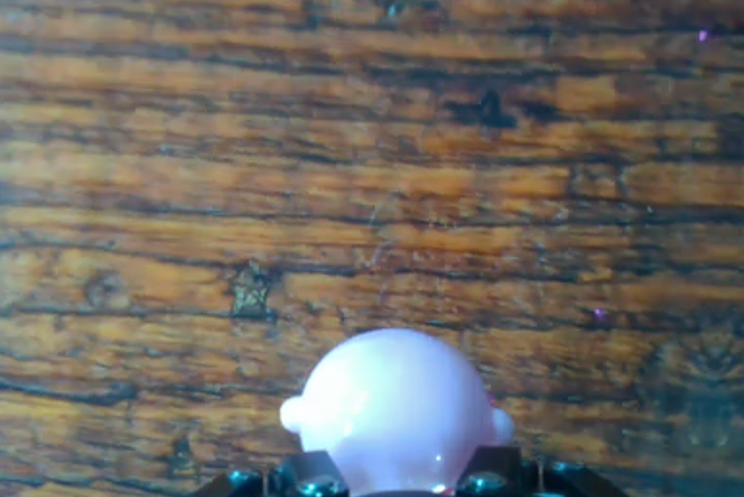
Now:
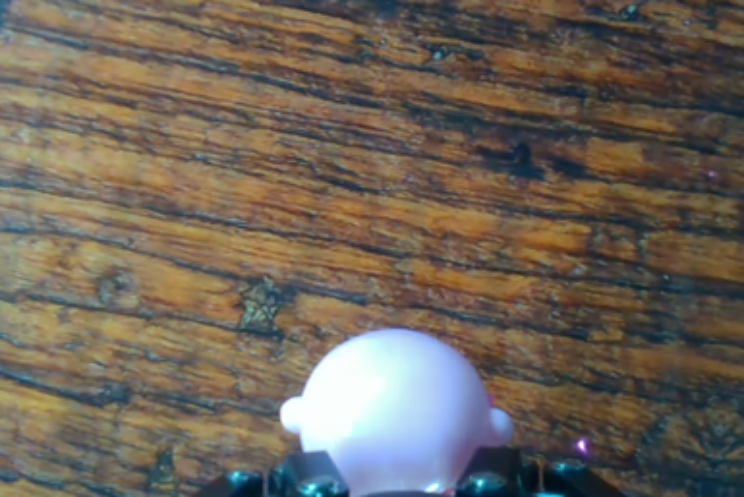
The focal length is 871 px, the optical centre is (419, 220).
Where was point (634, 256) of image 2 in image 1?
[616, 193]
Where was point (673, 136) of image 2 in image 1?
[644, 64]
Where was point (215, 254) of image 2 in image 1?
[197, 245]
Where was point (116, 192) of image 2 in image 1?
[88, 196]
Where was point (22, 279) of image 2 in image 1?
[11, 294]
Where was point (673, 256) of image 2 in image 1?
[654, 187]
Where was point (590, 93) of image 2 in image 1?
[554, 30]
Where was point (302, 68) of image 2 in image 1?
[254, 43]
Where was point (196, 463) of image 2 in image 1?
[212, 446]
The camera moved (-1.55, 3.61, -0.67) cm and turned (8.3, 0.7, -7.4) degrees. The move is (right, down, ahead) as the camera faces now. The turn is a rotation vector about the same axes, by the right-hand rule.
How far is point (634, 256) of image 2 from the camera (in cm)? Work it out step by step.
Same point in image 1: (616, 193)
Lens distortion: small
Without the rotation = (616, 193) rotated by (-8.3, -0.7, 7.4) degrees = (600, 344)
Shift in y = 344 - 256 = 88 px
Pixels from centre = 344 - 220 = 124 px
Depth = (focal length * move down - pixels from centre * move ahead) / shift = (871 * 3.61 - 124 * (-0.67)) / 88 = (3144.31 - (-83.08)) / 88 = 3227.39 / 88 = 36.7 cm
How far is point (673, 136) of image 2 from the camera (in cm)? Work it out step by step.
Same point in image 1: (644, 64)
Lens distortion: small
Without the rotation = (644, 64) rotated by (-8.3, -0.7, 7.4) degrees = (640, 221)
Shift in y = 221 - 136 = 85 px
Pixels from centre = 221 - 220 = 1 px
Depth = (focal length * move down - pixels from centre * move ahead) / shift = (871 * 3.61 - 1 * (-0.67)) / 85 = (3144.31 - (-0.67)) / 85 = 3144.98 / 85 = 37.0 cm
